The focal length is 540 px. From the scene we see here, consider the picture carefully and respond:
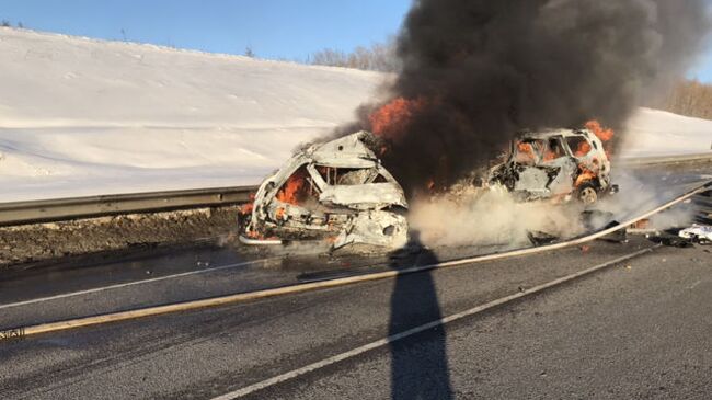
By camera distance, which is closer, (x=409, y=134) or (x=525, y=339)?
(x=525, y=339)

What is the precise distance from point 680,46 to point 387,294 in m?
13.7

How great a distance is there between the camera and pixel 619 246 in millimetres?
8180

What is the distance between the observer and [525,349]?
4.38m

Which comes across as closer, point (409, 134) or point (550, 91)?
point (409, 134)

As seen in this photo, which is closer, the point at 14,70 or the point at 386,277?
the point at 386,277

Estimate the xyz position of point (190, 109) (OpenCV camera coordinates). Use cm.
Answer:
(-734, -402, 2367)

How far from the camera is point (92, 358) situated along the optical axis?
172 inches

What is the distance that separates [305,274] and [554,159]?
21.3 feet

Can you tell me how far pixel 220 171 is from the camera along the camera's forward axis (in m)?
16.2

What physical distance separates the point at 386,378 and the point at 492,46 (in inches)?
429

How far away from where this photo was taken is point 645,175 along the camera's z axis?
20656mm

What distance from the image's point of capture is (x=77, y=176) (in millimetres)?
13539

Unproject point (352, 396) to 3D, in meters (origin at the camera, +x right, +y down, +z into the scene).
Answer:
(-0.03, 1.33, 3.64)

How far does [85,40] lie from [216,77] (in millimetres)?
8180

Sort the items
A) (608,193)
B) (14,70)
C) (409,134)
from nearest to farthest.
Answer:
1. (409,134)
2. (608,193)
3. (14,70)

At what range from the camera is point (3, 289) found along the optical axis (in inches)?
261

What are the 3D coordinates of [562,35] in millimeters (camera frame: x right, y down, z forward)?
(5125, -4078, 13289)

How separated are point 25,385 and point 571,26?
44.5ft

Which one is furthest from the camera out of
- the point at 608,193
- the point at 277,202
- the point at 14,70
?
the point at 14,70

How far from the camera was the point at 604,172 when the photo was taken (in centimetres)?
1137

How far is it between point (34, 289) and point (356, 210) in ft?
13.9

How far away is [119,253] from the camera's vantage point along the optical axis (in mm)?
8586
